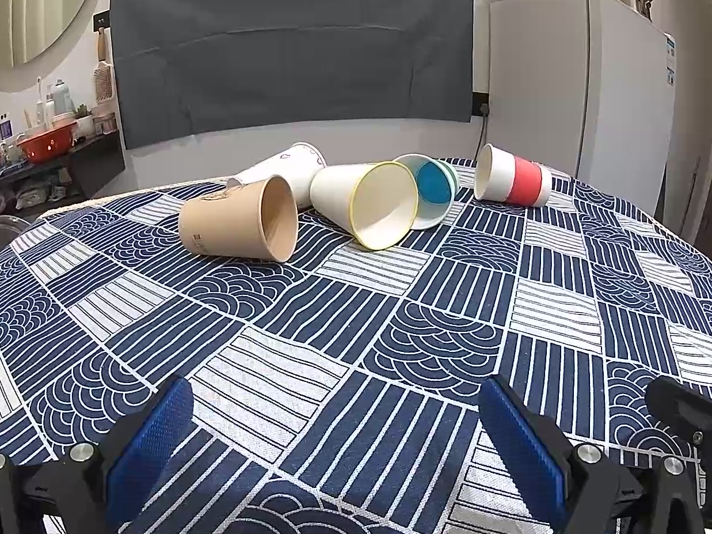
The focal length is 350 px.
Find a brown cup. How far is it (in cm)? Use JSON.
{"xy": [250, 221], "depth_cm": 24.7}
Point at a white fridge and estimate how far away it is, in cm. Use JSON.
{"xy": [579, 71], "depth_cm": 62.6}
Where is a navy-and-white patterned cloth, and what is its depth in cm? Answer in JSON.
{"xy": [339, 471], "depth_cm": 13.7}
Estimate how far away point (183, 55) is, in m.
0.830
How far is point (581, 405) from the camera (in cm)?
15.3
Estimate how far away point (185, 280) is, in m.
0.268
